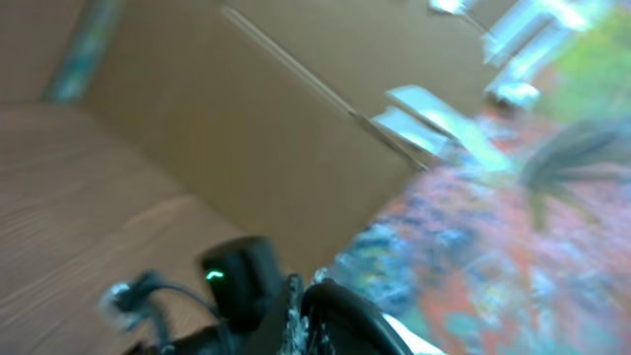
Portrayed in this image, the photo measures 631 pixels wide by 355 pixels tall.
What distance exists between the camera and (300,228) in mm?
868

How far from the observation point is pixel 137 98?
81.6 cm

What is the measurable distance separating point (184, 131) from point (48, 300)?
1.563 ft

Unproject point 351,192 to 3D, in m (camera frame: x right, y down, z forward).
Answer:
(0.089, 0.037, 0.818)

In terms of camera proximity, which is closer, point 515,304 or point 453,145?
point 453,145

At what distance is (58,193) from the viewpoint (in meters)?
0.602

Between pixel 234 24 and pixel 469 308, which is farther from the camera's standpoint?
pixel 469 308

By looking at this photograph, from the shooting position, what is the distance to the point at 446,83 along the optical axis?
2.324 feet

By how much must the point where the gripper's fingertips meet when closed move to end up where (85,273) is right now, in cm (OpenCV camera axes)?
(-37.8, 12.3, 42.4)

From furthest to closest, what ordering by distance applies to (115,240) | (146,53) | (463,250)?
(463,250) → (146,53) → (115,240)

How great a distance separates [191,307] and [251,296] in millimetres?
381

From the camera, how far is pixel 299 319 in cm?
6.8

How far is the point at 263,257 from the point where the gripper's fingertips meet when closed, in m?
0.215

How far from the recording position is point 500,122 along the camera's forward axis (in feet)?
2.364

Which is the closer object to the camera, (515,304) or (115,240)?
(115,240)

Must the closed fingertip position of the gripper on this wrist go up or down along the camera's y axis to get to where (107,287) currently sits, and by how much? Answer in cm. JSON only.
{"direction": "down", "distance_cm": 14.8}

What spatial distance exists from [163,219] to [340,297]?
750 millimetres

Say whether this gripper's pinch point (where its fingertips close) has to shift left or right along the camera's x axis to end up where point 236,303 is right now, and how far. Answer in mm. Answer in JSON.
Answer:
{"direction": "left", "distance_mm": 72}

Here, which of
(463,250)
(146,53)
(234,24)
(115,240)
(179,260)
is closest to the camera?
(115,240)

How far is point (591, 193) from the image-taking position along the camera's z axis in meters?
0.742

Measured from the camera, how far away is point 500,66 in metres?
0.684

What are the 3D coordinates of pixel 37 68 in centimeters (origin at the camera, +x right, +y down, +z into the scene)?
(-61.8, -24.3, 70.3)

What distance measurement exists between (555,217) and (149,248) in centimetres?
92.6

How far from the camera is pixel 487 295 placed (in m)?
0.860

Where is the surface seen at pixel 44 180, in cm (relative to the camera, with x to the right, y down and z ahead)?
(-51.8, 0.5, 60.4)

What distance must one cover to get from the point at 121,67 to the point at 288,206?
547 mm

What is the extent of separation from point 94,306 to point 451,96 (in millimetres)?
783
